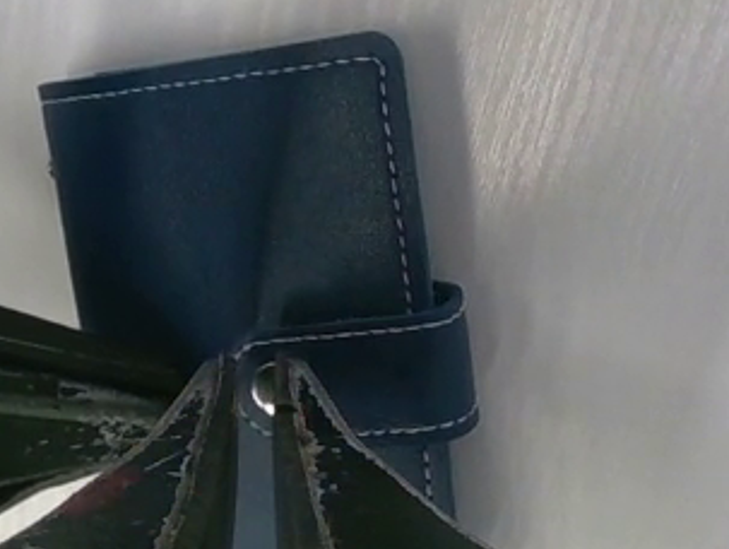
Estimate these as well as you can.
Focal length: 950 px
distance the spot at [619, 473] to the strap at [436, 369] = 0.034 m
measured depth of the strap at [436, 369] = 0.153 m
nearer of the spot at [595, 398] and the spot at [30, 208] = the spot at [595, 398]
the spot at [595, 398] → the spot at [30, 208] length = 0.123 m
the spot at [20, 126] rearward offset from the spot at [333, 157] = 0.043 m
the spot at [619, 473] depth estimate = 0.155 m
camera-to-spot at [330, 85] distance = 0.150 m
